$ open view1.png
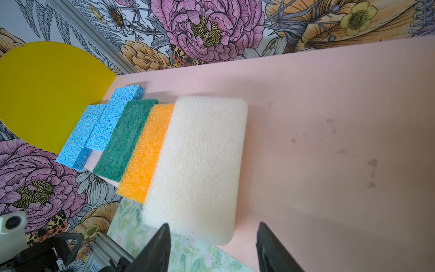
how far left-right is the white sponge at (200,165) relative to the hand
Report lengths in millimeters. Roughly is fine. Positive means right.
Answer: -10
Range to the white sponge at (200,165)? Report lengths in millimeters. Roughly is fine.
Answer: 129
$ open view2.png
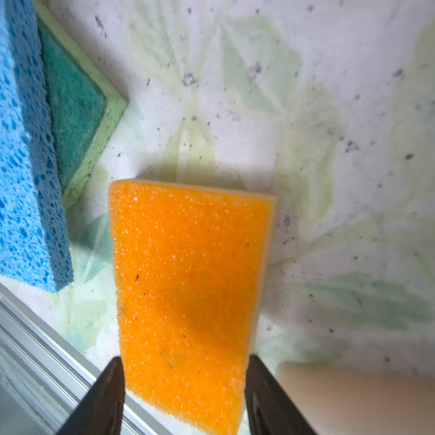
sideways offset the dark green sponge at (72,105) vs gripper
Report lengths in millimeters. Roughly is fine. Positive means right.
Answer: -46
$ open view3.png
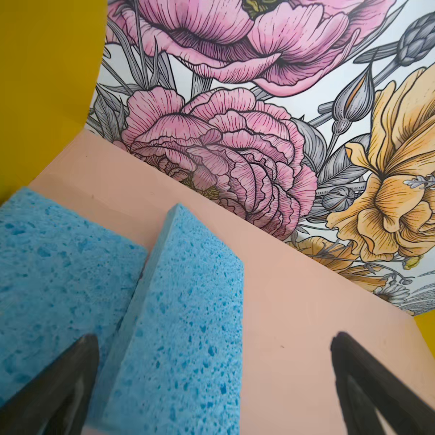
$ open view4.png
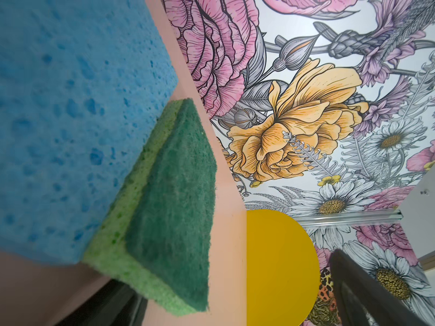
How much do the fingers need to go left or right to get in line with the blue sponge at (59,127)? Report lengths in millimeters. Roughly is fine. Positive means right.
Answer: -56
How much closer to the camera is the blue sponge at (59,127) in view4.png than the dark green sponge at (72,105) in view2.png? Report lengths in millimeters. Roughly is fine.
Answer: 48
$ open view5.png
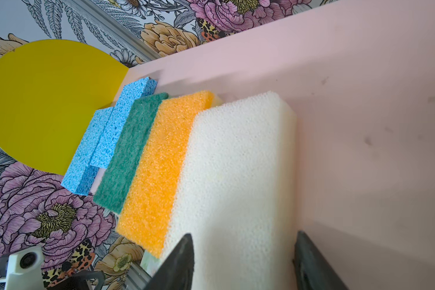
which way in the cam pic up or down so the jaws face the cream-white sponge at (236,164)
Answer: up
